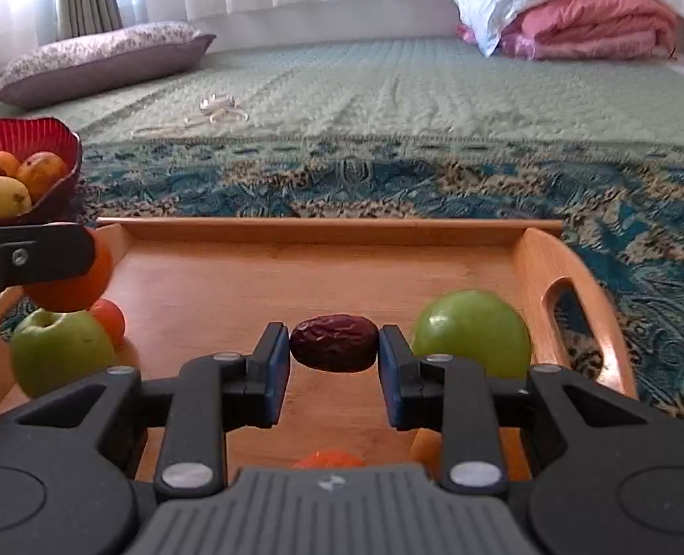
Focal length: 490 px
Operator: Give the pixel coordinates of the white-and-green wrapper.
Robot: not visible
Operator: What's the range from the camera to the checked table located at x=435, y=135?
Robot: not visible
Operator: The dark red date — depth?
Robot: approximately 5.2 inches
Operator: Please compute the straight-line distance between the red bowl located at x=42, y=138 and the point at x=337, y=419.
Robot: approximately 20.9 inches
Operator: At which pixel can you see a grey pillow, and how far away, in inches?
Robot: x=102, y=59, 44.6 inches
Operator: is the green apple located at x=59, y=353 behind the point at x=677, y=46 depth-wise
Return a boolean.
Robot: false
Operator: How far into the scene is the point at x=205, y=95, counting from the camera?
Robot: approximately 37.8 inches
